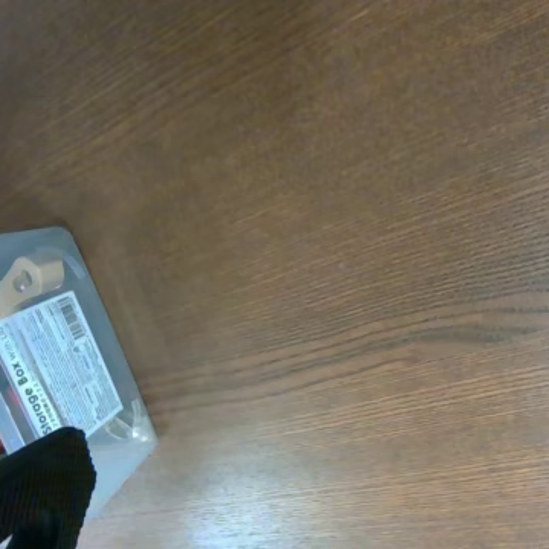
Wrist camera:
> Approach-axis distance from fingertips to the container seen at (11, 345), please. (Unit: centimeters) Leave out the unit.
14.2
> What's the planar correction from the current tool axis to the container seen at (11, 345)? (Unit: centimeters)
16.3 to the left / 6.8 down
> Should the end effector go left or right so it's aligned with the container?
left
